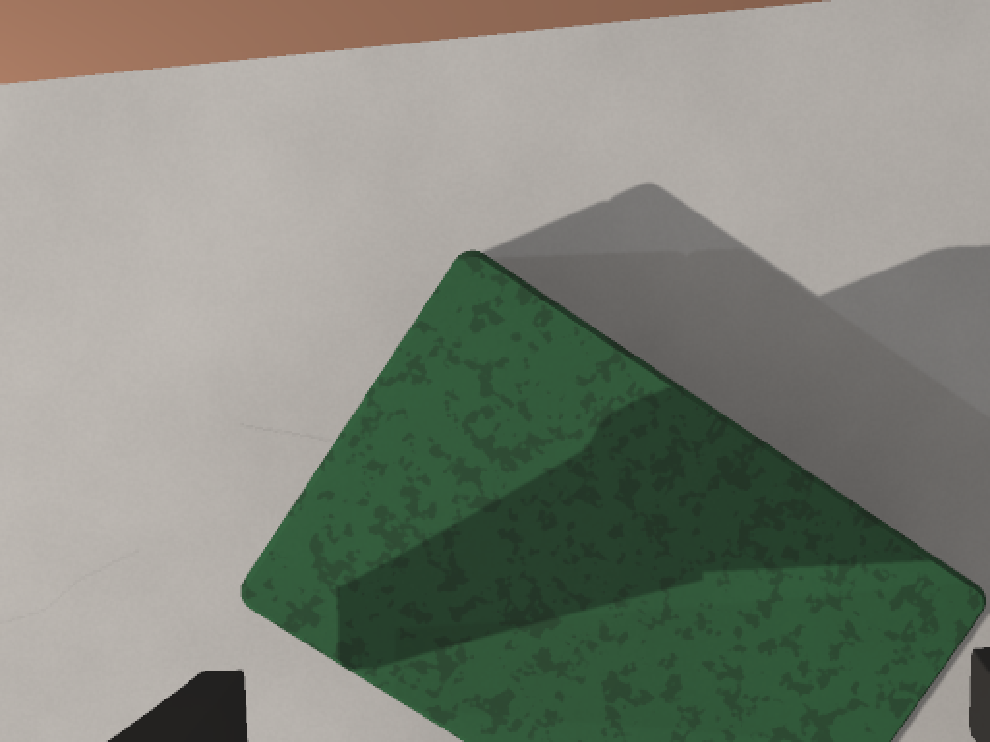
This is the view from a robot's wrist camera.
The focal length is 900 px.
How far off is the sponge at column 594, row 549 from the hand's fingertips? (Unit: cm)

Distance from the fingertips to the sponge at column 594, row 549: 2.4 centimetres.

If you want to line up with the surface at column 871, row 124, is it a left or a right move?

To bring the tool in line with the surface at column 871, row 124, nudge it right.

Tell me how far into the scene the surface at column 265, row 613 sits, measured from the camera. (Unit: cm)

The depth of the surface at column 265, row 613 is 14.2 centimetres.

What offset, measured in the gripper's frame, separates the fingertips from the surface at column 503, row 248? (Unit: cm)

For the jaws to reach the surface at column 503, row 248, they need to travel 1.4 centimetres to the left, 6.5 centimetres up and 4.7 centimetres forward.

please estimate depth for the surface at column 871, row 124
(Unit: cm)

The z-distance from the camera to the surface at column 871, row 124 is 16.9 centimetres.

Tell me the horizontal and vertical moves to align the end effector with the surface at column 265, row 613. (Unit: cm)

Aligning the claw with the surface at column 265, row 613 in the gripper's own frame takes 5.2 centimetres to the left and 0.7 centimetres up.

